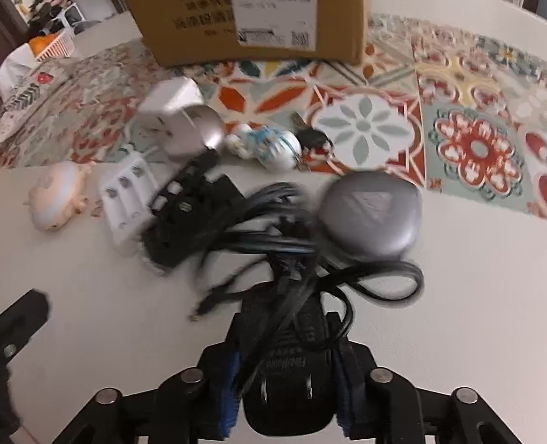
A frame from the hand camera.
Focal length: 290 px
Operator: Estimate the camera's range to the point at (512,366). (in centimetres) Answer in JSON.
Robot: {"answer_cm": 10.4}
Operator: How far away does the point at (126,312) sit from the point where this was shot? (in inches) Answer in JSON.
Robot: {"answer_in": 6.5}
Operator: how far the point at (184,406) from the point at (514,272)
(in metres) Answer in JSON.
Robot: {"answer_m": 0.183}
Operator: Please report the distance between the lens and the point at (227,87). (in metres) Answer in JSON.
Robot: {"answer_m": 0.249}
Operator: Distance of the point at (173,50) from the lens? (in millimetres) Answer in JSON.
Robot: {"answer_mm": 263}
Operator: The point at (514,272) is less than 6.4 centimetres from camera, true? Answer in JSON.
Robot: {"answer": false}
